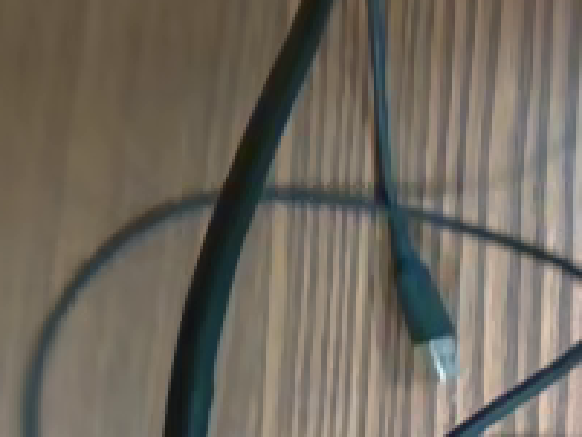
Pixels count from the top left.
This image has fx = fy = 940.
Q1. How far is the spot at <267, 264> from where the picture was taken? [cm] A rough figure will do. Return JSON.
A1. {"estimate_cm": 32}

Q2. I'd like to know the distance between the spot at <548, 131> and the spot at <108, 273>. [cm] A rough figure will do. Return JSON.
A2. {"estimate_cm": 15}

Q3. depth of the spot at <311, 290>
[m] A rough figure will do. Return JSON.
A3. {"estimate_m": 0.32}

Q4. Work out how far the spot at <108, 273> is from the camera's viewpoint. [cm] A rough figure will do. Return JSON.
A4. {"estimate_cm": 32}

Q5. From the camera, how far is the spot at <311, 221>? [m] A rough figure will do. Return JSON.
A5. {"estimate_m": 0.32}

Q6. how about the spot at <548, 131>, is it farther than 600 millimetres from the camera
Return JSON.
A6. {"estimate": false}

